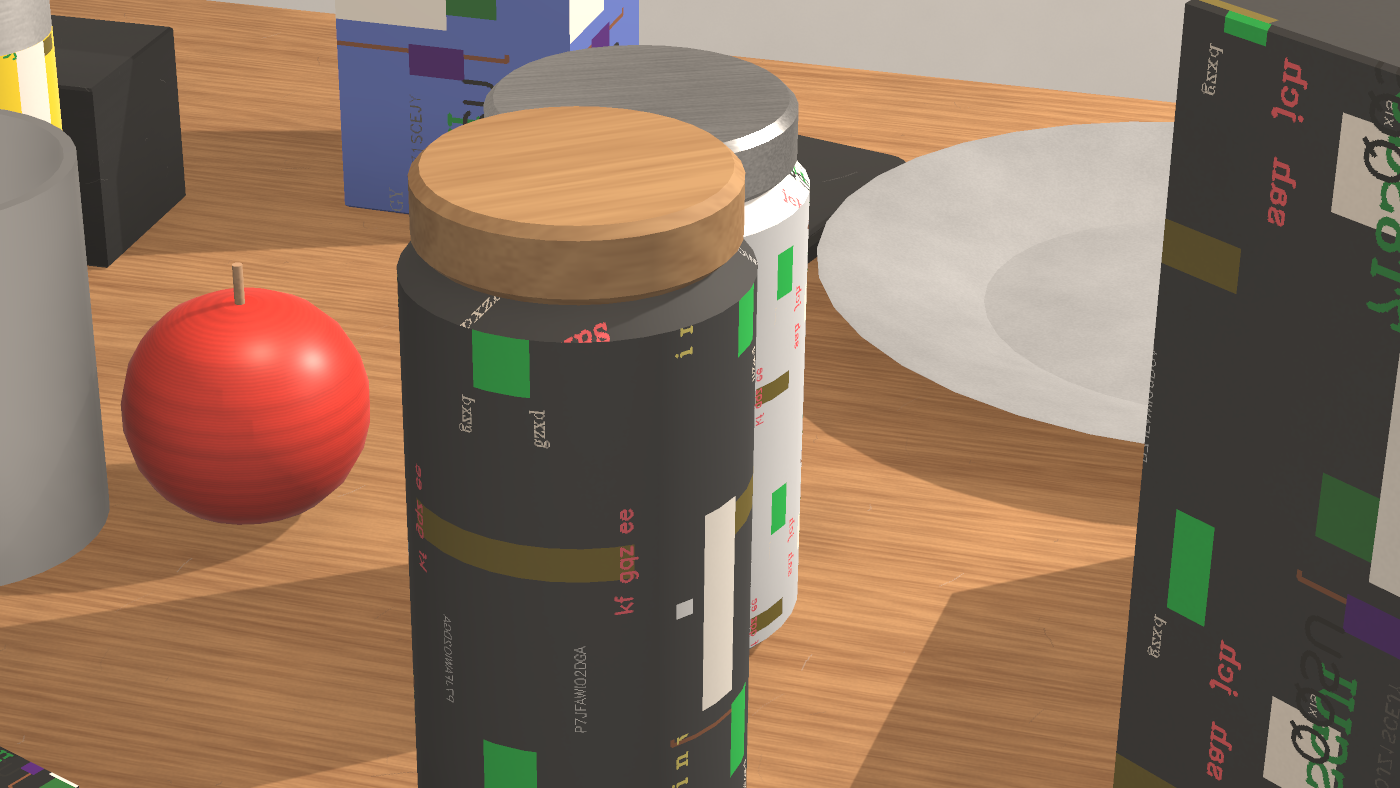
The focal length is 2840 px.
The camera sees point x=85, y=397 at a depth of 68 cm.
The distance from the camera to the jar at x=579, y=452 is 50 cm.
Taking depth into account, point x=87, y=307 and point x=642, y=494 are 22 cm apart.
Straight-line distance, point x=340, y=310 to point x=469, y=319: 32 cm.
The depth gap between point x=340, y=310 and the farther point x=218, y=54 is 19 cm.
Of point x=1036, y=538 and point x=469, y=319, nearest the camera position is point x=469, y=319.
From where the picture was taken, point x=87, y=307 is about 68 cm away.
